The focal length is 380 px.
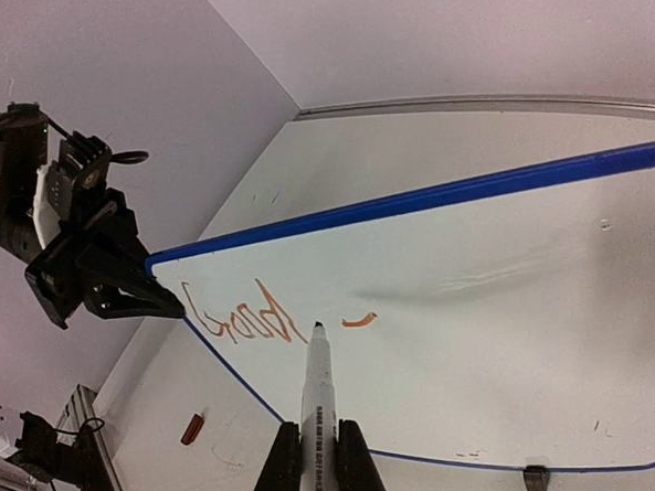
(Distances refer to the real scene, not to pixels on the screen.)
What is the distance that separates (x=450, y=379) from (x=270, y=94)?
0.732 metres

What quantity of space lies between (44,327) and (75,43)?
0.507 meters

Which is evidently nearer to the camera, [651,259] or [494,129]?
[651,259]

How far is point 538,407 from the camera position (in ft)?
0.518

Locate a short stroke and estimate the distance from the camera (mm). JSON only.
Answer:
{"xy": [359, 321], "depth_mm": 170}

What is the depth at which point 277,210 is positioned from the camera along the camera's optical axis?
1.947 feet

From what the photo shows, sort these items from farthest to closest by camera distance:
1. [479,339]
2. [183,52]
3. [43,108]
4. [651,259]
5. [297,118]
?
[297,118]
[183,52]
[43,108]
[479,339]
[651,259]

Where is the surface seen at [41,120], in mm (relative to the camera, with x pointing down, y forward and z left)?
(-97, 226, 221)

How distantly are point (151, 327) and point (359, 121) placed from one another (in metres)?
0.508

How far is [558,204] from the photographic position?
9.6 cm

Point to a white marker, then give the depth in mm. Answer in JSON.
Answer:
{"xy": [315, 403], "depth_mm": 106}

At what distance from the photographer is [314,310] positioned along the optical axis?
0.179m

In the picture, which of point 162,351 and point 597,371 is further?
point 162,351

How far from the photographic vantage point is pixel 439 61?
0.490 m

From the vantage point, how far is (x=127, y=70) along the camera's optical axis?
0.561 meters

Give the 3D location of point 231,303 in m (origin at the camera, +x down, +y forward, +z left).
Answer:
(0.033, 0.209, 0.054)

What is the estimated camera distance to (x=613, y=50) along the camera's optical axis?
304 mm

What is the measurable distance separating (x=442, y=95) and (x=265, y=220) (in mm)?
343

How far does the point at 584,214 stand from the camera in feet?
0.309
